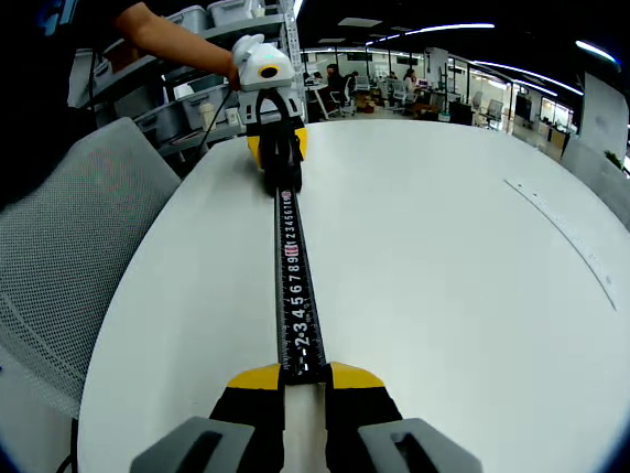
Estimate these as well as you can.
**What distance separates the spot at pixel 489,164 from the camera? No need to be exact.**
36 cm

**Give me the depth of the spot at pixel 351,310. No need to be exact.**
15 cm

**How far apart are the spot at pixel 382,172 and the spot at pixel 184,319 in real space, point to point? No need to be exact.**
31 cm

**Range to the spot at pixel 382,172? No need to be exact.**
32 cm

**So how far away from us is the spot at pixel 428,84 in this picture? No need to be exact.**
405 cm

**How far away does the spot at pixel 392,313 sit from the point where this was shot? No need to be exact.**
15 cm

